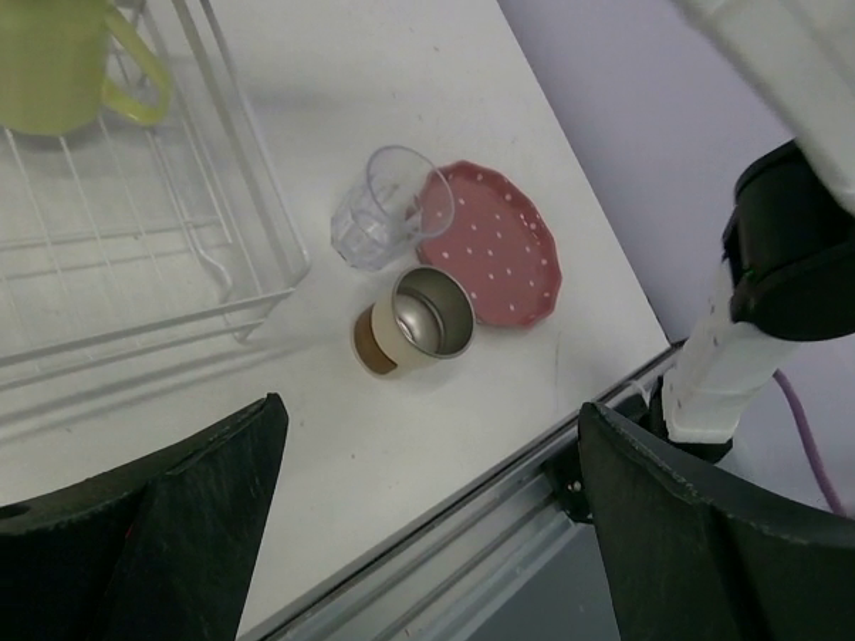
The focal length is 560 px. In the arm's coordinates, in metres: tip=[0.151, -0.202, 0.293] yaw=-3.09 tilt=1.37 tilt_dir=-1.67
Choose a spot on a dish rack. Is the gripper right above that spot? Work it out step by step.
Dish rack: pixel (149, 240)
Where the gripper would land: (179, 519)
Gap right in the image ≈ -0.061 m
Gap up in the image ≈ 0.189 m
Image right, in the arm's axes = (cos(yaw), sin(yaw)) = (cos(-3.09), sin(-3.09)) = (-0.999, -0.052)
Image up, in the arm's axes = (-sin(yaw), cos(yaw)) = (0.052, -0.999)
Move = gap right × image right + gap up × image up = -0.061 × (-0.999, -0.052) + 0.189 × (0.052, -0.999) = (0.071, -0.186) m
Goal = tip + move = (0.151, -0.202) + (0.071, -0.186) = (0.222, -0.388) m
Distance to move = √(0.071² + (-0.186)²) = 0.199 m
Lined up (within 0.02 m)? 0.199 ≥ 0.02, so no
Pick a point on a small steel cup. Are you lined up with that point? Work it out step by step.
Small steel cup: pixel (418, 326)
Where the gripper would land: (179, 519)
Gap right in the image ≈ 0.152 m
Gap up in the image ≈ 0.174 m
Image right, in the arm's axes = (cos(yaw), sin(yaw)) = (cos(-3.09), sin(-3.09)) = (-0.999, -0.052)
Image up, in the arm's axes = (-sin(yaw), cos(yaw)) = (0.052, -0.999)
Move = gap right × image right + gap up × image up = 0.152 × (-0.999, -0.052) + 0.174 × (0.052, -0.999) = (-0.143, -0.182) m
Goal = tip + move = (0.151, -0.202) + (-0.143, -0.182) = (0.008, -0.384) m
Distance to move = √((-0.143)² + (-0.182)²) = 0.231 m
Lined up (within 0.02 m)? 0.231 ≥ 0.02, so no
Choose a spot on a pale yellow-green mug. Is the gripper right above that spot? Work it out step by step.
Pale yellow-green mug: pixel (54, 41)
Where the gripper would land: (179, 519)
Gap right in the image ≈ -0.135 m
Gap up in the image ≈ 0.214 m
Image right, in the arm's axes = (cos(yaw), sin(yaw)) = (cos(-3.09), sin(-3.09)) = (-0.999, -0.052)
Image up, in the arm's axes = (-sin(yaw), cos(yaw)) = (0.052, -0.999)
Move = gap right × image right + gap up × image up = -0.135 × (-0.999, -0.052) + 0.214 × (0.052, -0.999) = (0.146, -0.207) m
Goal = tip + move = (0.151, -0.202) + (0.146, -0.207) = (0.297, -0.409) m
Distance to move = √(0.146² + (-0.207)²) = 0.253 m
Lined up (within 0.02 m)? 0.253 ≥ 0.02, so no
